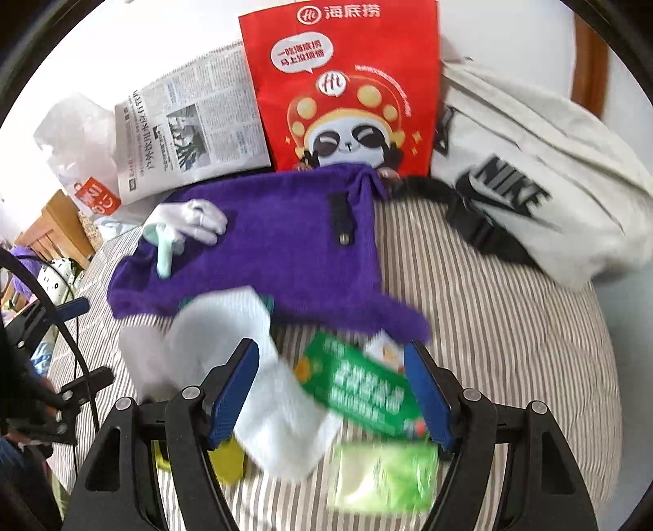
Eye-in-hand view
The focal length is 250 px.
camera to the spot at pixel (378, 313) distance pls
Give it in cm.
19.9 centimeters.
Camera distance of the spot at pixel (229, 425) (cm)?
The spot at pixel (229, 425) sits about 7.2 centimeters away.
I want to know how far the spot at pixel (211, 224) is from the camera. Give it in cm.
Approximately 29.7 centimeters.
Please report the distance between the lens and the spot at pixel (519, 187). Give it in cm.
20.3 centimeters or so.
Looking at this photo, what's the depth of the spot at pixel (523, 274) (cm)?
Estimated at 23.3 centimeters.
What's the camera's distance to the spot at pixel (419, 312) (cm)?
22.6 centimeters from the camera.
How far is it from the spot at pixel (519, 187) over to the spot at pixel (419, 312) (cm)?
It's about 17.8 centimeters.
